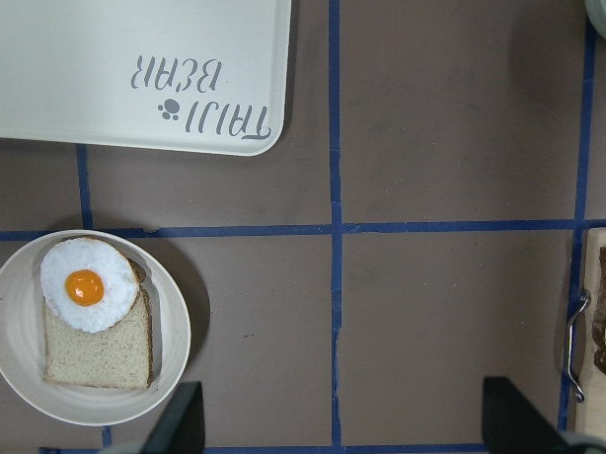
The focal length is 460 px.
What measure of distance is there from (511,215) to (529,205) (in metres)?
0.019

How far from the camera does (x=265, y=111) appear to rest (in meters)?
0.431

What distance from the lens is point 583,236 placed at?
44.7 centimetres

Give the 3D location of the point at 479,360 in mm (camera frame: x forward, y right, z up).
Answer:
(470, 180, -137)

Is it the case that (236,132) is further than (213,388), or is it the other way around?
(213,388)

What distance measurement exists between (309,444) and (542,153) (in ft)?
1.237

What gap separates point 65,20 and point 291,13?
20.7 centimetres

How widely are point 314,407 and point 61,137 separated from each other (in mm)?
367

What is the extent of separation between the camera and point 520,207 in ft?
1.456

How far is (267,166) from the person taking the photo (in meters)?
0.441

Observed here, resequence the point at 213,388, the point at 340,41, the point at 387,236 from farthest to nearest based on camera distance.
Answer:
the point at 213,388 → the point at 387,236 → the point at 340,41

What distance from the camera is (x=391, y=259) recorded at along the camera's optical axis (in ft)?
1.489

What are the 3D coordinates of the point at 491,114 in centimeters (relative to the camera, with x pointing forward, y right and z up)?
(43.0, 17.7, 10.5)

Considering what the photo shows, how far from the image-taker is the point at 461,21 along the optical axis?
417 millimetres

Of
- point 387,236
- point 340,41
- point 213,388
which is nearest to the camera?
point 340,41

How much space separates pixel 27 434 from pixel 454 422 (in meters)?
0.455

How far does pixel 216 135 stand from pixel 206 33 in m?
0.093

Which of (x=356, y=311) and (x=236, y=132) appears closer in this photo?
(x=236, y=132)

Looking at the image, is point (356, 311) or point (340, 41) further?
point (356, 311)

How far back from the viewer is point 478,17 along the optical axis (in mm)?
416

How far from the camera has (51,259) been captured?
1.426ft

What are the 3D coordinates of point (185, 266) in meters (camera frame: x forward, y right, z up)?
(0.459, -0.118, -0.040)

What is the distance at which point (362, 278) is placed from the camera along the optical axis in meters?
0.458
